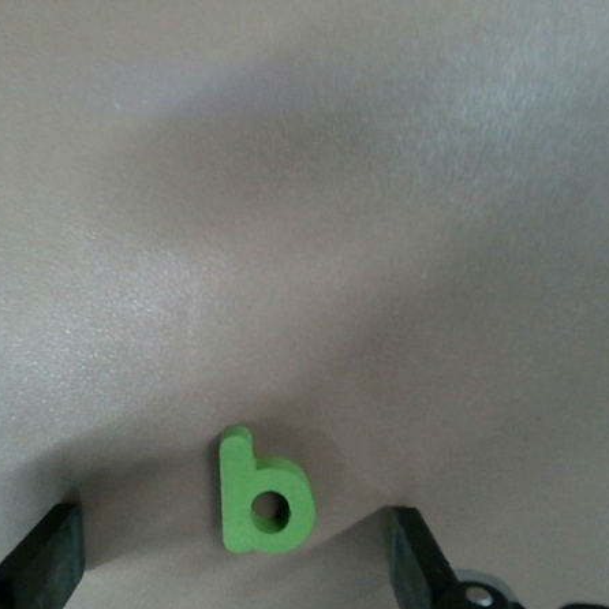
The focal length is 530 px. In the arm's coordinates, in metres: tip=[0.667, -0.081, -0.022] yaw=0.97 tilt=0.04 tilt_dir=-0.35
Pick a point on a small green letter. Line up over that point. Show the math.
Small green letter: at (247, 477)
Spot straight below the gripper: (238, 533)
Error right in the picture ≈ 0.004 m
Error up in the picture ≈ 0.031 m
Picture right, in the arm's axes = (cos(yaw), sin(yaw)) = (cos(0.97), sin(0.97)) = (0.565, 0.825)
Picture up, in the arm's axes = (-sin(yaw), cos(yaw)) = (-0.825, 0.565)
Move = error right * picture right + error up * picture up = 0.004 * (0.565, 0.825) + 0.031 * (-0.825, 0.565) = (-0.023, 0.021) m
Target = tip + move = (0.667, -0.081) + (-0.023, 0.021) = (0.644, -0.060) m
Distance to move = sqrt((-0.023)^2 + 0.021^2) = 0.031 m
Lined up already (within 0.02 m)? 0.031 >= 0.02, so no
